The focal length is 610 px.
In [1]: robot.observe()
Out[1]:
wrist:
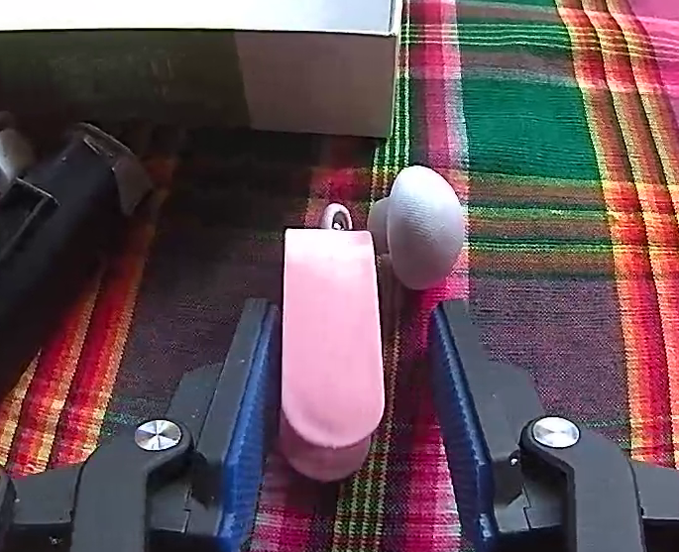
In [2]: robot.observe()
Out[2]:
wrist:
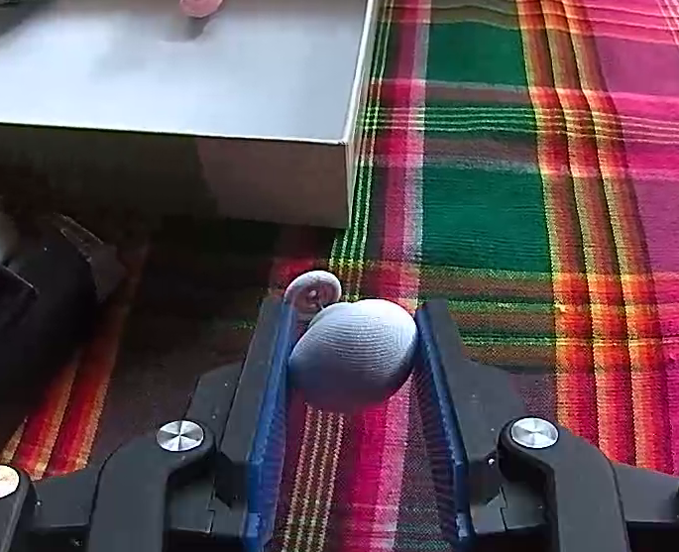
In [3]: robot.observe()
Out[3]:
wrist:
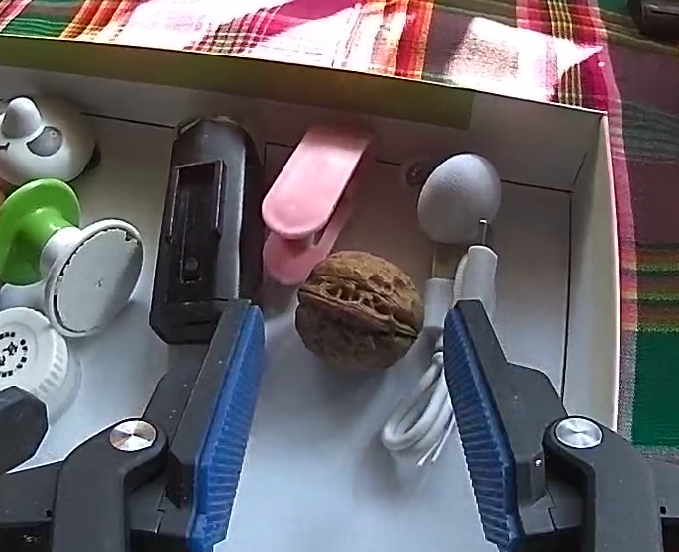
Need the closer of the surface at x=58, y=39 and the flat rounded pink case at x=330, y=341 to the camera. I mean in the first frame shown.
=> The flat rounded pink case at x=330, y=341.
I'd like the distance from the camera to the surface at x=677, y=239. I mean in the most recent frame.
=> 0.171 m.
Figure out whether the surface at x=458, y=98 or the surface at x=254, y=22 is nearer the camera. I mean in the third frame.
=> The surface at x=458, y=98.
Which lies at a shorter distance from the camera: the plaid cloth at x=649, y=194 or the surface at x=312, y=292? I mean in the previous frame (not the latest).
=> The surface at x=312, y=292.
